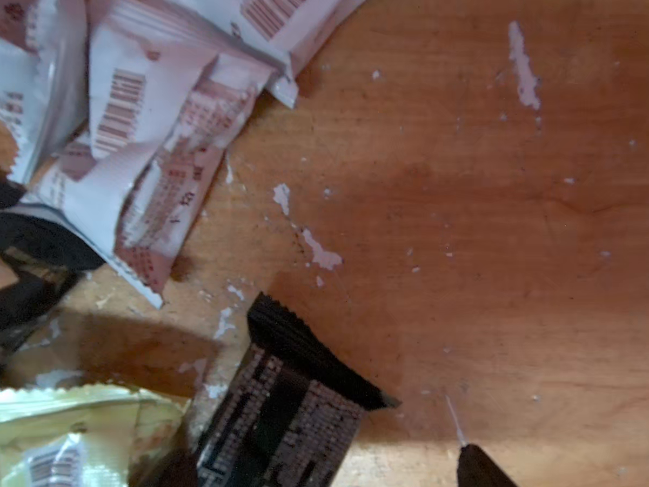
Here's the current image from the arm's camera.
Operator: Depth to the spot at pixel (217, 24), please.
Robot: Measured from the camera, the spot at pixel (217, 24) is 111 millimeters away.
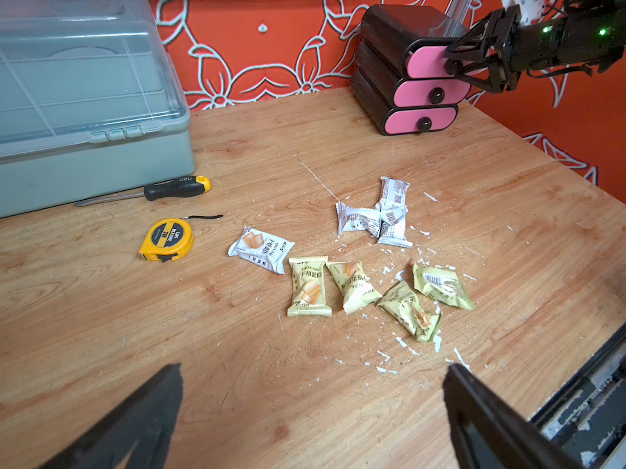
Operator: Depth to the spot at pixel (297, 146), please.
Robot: Measured from the camera, the spot at pixel (297, 146) is 532 millimeters away.
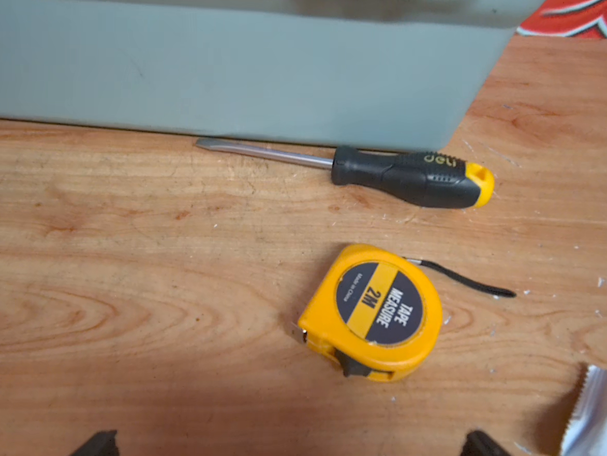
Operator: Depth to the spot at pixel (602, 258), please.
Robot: Measured from the camera, the spot at pixel (602, 258) is 215 millimeters away.
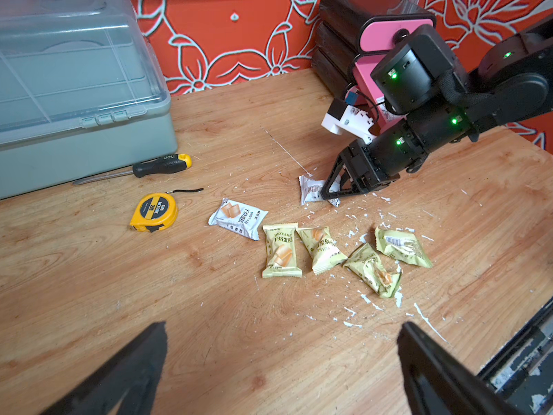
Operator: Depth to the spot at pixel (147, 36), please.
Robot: Measured from the camera, the spot at pixel (147, 36) is 497 millimeters away.
